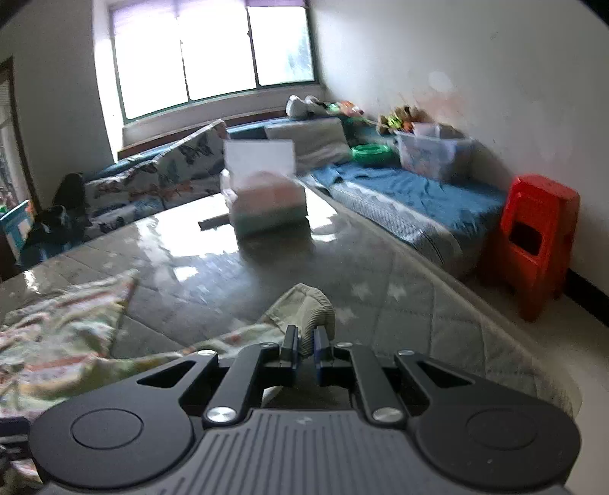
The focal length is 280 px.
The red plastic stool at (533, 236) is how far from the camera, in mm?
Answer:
915 millimetres
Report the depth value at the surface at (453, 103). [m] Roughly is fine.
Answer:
1.35 metres
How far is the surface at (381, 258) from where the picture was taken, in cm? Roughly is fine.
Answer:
33 centimetres
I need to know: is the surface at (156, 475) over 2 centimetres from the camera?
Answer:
yes
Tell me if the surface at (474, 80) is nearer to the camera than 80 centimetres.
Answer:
no
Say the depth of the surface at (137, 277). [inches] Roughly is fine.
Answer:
14 inches
